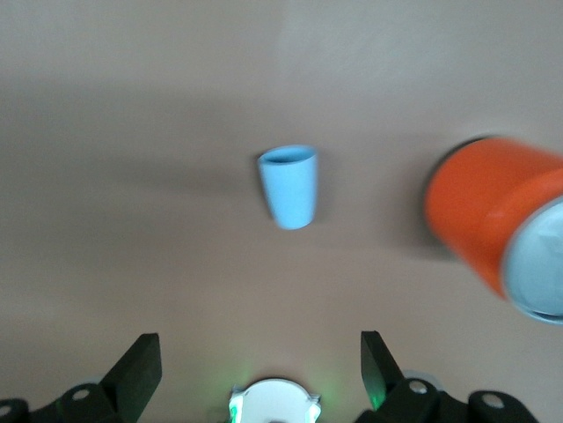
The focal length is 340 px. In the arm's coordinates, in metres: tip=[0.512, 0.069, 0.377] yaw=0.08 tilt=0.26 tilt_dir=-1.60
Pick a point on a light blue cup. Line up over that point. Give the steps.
Light blue cup: pixel (288, 167)
Going straight down, the gripper lands at: (279, 170)
Offset right in the picture ~ 0.011 m
Offset up in the picture ~ 0.004 m
Picture right, in the arm's axes = (cos(yaw), sin(yaw)) = (cos(0.08), sin(0.08)) = (0.997, 0.080)
Picture up, in the arm's axes = (-sin(yaw), cos(yaw)) = (-0.080, 0.997)
Move = offset right * picture right + offset up * picture up = 0.011 * (0.997, 0.080) + 0.004 * (-0.080, 0.997) = (0.011, 0.005) m
Target = tip + move = (0.512, 0.069) + (0.011, 0.005) = (0.523, 0.074) m
Distance to move = sqrt(0.011**2 + 0.005**2) = 0.012 m
Lined up to begin with (within 0.02 m)? 0.012 < 0.02, so yes
